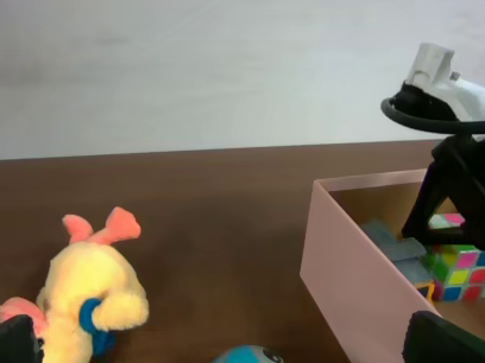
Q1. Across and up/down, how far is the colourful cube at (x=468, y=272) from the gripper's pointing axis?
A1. 20.5 cm right; 12.6 cm down

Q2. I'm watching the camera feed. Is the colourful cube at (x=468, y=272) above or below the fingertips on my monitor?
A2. above

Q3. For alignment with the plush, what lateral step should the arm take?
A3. 9.3 cm left

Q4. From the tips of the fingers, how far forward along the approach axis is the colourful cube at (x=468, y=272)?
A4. about 19.2 cm

